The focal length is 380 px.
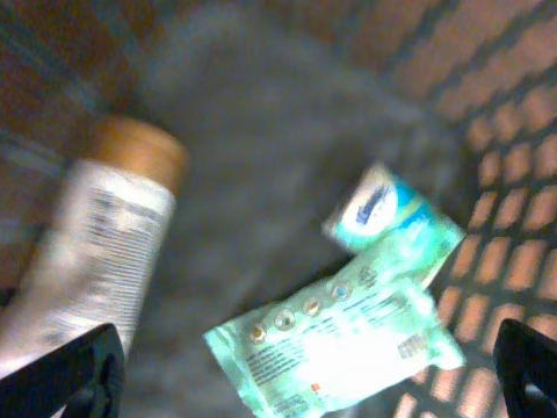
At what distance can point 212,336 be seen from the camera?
0.259 meters

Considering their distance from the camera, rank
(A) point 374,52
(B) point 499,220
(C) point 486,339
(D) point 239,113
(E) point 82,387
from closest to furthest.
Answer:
1. (E) point 82,387
2. (C) point 486,339
3. (B) point 499,220
4. (A) point 374,52
5. (D) point 239,113

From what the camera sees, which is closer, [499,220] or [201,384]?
[499,220]

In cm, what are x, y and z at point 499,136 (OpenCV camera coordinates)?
(14.9, -4.9, 24.2)

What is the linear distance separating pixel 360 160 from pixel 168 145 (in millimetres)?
137

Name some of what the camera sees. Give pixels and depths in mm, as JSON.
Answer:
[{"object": "pale green packet", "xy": [339, 350], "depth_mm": 233}, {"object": "brown cap", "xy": [138, 152], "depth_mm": 229}, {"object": "smaller teal packet", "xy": [385, 215], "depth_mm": 254}]

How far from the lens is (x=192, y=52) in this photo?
274mm

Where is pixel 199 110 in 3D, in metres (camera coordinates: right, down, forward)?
(-0.056, -0.070, 0.275)

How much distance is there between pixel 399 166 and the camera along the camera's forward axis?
0.286m

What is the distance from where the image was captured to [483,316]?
20.9 centimetres

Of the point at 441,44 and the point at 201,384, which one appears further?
the point at 201,384

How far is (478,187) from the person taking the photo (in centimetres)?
26.3

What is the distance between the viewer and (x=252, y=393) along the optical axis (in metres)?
0.246

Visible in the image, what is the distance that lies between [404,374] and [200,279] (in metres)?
0.146

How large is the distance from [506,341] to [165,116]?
0.811 ft

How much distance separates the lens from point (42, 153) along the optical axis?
20.8 cm

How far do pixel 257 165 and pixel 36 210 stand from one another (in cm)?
13.5

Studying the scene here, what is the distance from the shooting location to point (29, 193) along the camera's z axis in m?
0.209
